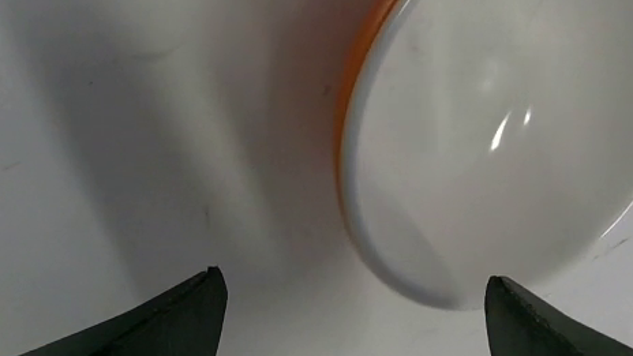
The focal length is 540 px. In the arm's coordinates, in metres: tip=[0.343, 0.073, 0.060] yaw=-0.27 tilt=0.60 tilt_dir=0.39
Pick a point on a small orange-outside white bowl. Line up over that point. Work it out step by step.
Small orange-outside white bowl: at (514, 85)
Where the gripper would land: (290, 205)
Gap right in the image ≈ 0.079 m
Gap up in the image ≈ 0.038 m
Image right, in the arm's axes = (cos(yaw), sin(yaw)) = (cos(-0.27), sin(-0.27)) = (0.964, -0.267)
Image up, in the arm's axes = (-sin(yaw), cos(yaw)) = (0.267, 0.964)
Move = gap right × image right + gap up × image up = 0.079 × (0.964, -0.267) + 0.038 × (0.267, 0.964) = (0.086, 0.016) m
Goal = tip + move = (0.343, 0.073) + (0.086, 0.016) = (0.429, 0.089) m
Distance to move = √(0.086² + 0.016²) = 0.087 m
Lined up to begin with (within 0.02 m)? 0.087 ≥ 0.02, so no
